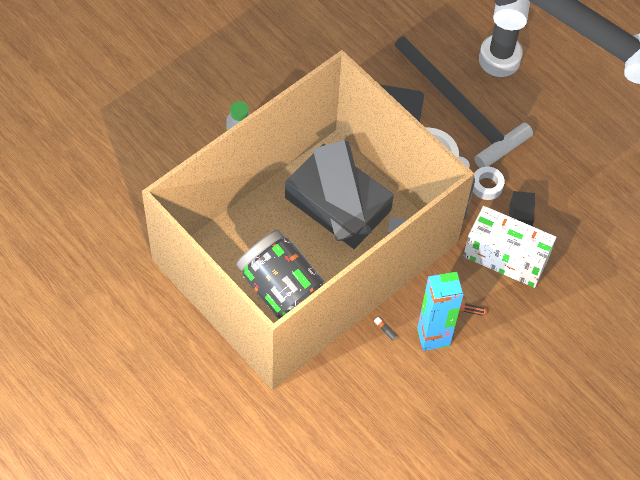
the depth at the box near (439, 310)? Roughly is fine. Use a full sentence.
From the viewpoint of this photo, the box near (439, 310) is 2.2 m away.
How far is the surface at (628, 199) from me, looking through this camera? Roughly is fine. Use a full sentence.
Along the camera's viewing axis, the surface at (628, 199) is 2.4 m out.
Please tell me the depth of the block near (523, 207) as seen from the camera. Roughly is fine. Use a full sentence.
The z-distance from the camera to the block near (523, 207) is 2.4 m.
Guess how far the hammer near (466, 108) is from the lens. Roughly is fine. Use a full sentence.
From the lens, the hammer near (466, 108) is about 2.5 m away.
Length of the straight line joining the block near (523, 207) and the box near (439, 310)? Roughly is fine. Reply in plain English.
Straight-line distance, the block near (523, 207) to the box near (439, 310): 0.3 m.
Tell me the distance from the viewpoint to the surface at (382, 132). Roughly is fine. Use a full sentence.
Relative to the camera, the surface at (382, 132) sits at a depth of 2.3 m.
